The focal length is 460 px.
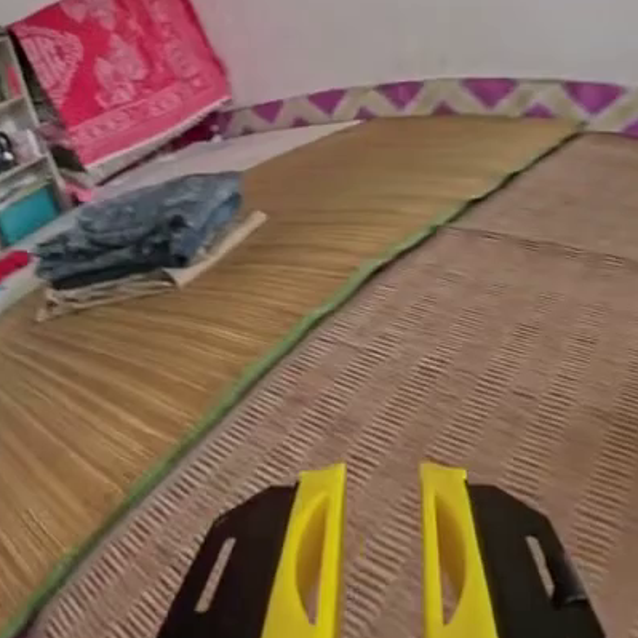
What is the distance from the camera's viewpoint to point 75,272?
95.5 centimetres

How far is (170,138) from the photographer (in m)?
2.743

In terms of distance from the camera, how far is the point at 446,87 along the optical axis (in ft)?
6.638

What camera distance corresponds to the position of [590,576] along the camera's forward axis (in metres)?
0.263

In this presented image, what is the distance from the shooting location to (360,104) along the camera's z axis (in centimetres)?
236.3

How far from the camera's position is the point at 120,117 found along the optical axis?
2.563 m

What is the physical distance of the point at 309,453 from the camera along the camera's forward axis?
0.446m
